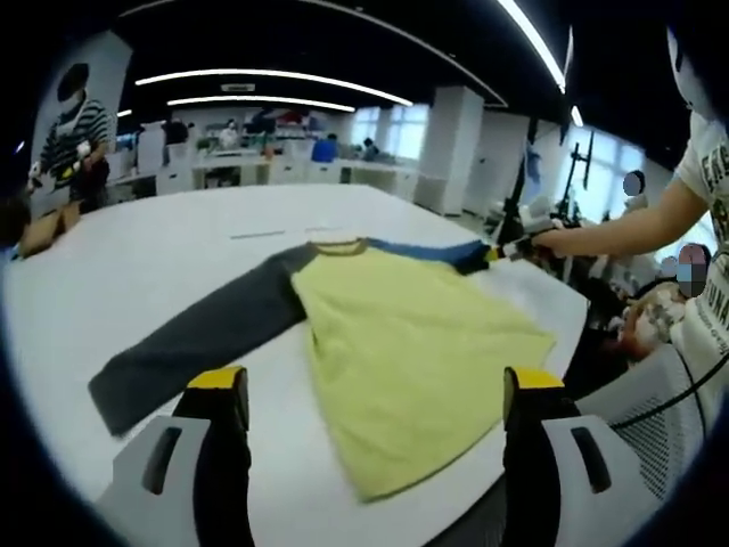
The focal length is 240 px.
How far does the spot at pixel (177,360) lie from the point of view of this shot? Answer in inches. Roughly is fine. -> Roughly 7 inches
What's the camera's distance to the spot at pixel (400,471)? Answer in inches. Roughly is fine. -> Roughly 6 inches
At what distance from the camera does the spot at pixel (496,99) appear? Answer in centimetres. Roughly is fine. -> Roughly 336 centimetres
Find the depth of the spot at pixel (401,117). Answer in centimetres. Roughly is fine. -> Roughly 466 centimetres
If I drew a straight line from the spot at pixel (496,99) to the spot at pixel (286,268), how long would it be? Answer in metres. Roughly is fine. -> Roughly 5.10 metres
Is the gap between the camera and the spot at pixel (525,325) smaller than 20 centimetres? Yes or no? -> No
